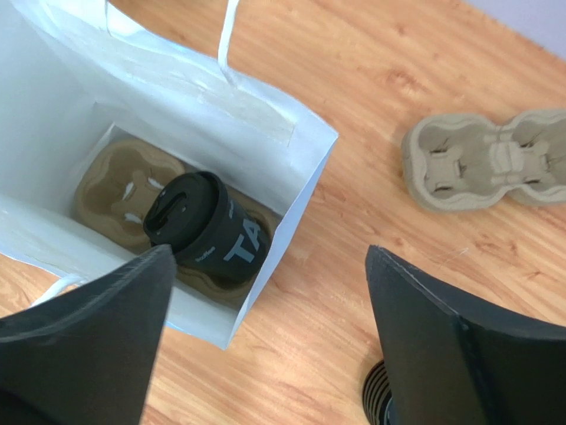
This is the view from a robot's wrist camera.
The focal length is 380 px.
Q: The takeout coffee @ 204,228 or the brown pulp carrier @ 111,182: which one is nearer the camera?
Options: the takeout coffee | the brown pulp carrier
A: the takeout coffee
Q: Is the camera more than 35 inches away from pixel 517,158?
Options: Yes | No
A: No
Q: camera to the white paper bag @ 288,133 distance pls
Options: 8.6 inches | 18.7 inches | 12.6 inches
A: 8.6 inches
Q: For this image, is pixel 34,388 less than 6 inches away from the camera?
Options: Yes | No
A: Yes
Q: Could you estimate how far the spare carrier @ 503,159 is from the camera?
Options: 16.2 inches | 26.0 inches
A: 16.2 inches
